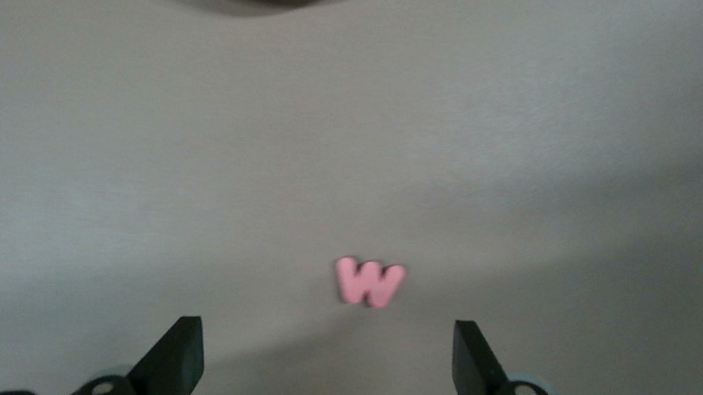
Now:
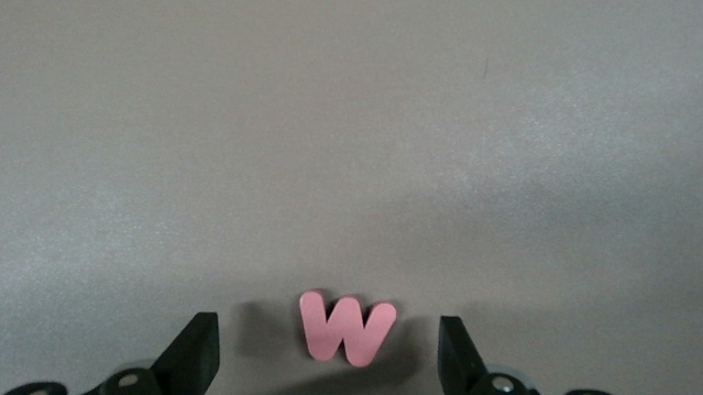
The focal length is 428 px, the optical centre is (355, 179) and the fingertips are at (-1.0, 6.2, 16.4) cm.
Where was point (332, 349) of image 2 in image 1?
[359, 296]
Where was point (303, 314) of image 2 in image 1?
[338, 272]
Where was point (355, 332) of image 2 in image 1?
[375, 285]
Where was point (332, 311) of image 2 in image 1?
[359, 271]
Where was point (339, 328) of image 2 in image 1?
[363, 282]
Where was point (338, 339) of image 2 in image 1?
[362, 290]
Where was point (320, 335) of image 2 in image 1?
[350, 287]
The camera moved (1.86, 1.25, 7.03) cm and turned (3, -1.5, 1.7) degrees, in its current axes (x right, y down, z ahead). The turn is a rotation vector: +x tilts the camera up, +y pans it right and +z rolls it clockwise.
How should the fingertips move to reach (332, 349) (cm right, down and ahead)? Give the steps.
Match in image 1: (359, 296)
Lens distortion: small
With the camera's turn undone = (359, 296) rotated by (-3, 1.5, -1.7) degrees = (374, 320)
Parallax in x = 374 − 332 = 42 px
Pixels from centre = 374 − 355 = 19 px
Depth = (focal length × move right − pixels from centre × move ahead) / parallax = (428 × 1.86 − 19 × 7.03) / 42 = (796.08 − 133.57) / 42 = 662.51 / 42 = 15.8 cm
Right of the camera = (x − centre x) × depth / focal length = (332 − 355) × 15.8 / 428 = -0.8 cm
Down from the camera = (y − centre y) × depth / focal length = (349 − 179) × 15.8 / 428 = 6.3 cm
Offset = (right, down, depth) − fingertips = (-0.8, 6.3, 15.8) − (-1.0, 6.2, 16.4) = (0.2, 0.1, -0.6) cm
Between the fingers? yes
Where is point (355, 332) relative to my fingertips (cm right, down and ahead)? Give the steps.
Match in image 1: (375, 285)
Lens distortion: small
With the camera's turn undone = (375, 285) rotated by (-3, 1.5, -1.7) degrees = (390, 308)
Parallax in x = 390 − 355 = 35 px
Pixels from centre = 390 − 355 = 35 px
Depth = (focal length × move right − pixels from centre × move ahead) / parallax = (428 × 1.86 − 35 × 7.03) / 35 = (796.08 − 246.05) / 35 = 550.03 / 35 = 15.7 cm
Right of the camera = (x − centre x) × depth / focal length = (355 − 355) × 15.7 / 428 = 0.0 cm
Down from the camera = (y − centre y) × depth / focal length = (332 − 179) × 15.7 / 428 = 5.6 cm
Offset = (right, down, depth) − fingertips = (0.0, 5.6, 15.7) − (-1.0, 6.2, 16.4) = (1.0, -0.6, -0.7) cm
Between the fingers? yes
